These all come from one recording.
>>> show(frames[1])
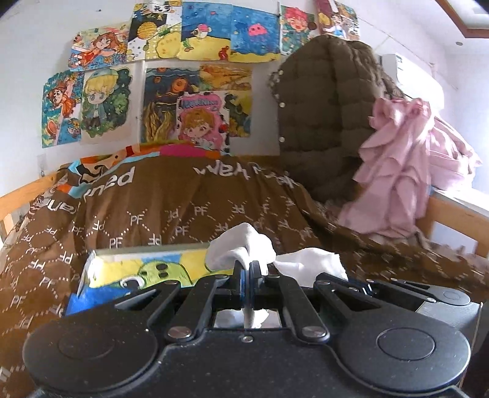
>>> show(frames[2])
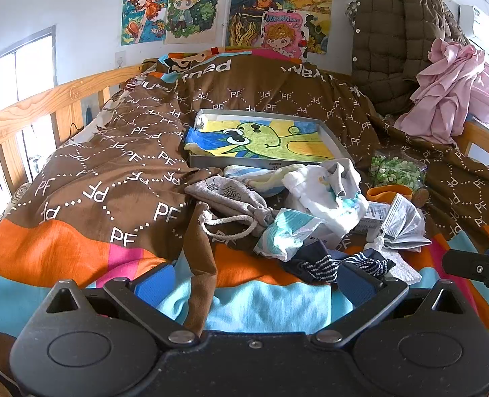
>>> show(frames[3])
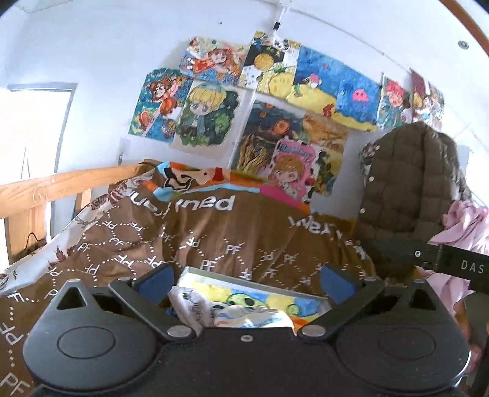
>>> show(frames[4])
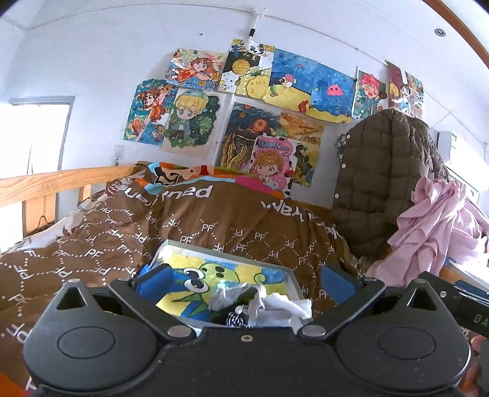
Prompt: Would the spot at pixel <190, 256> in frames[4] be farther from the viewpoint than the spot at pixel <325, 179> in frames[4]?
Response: No.

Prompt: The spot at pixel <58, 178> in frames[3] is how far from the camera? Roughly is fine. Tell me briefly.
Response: The camera is 37 cm from the spot at pixel <58, 178> in frames[3].

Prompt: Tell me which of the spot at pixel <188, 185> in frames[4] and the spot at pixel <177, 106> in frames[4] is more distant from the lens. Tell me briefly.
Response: The spot at pixel <177, 106> in frames[4] is the farther one.

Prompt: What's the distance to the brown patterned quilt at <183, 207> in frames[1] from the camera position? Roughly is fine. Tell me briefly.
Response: That's 56 cm.

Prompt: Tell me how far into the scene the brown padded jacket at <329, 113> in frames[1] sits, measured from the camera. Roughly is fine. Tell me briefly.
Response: Approximately 72 cm.

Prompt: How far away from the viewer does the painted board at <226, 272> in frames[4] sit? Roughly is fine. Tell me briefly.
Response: 58 cm or so.

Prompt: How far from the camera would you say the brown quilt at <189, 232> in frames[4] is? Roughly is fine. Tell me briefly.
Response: Approximately 64 cm.

